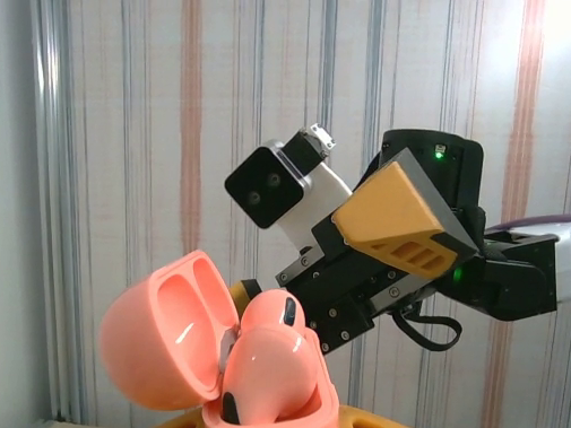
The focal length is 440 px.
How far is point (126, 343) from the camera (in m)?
0.07
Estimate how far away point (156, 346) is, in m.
0.07
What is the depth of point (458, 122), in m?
0.68
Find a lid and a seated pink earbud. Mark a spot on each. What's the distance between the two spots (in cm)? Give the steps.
Lid: pixel (167, 331), depth ≈ 6.8 cm
Seated pink earbud: pixel (270, 372), depth ≈ 6.7 cm
Offset in the image plane ≈ 1.7 cm
Depth offset = 6.8 - 6.7 = 0.1 cm
Total distance = √(offset in the image plane² + depth offset²) = √(1.7² + 0.1²) = 1.7 cm
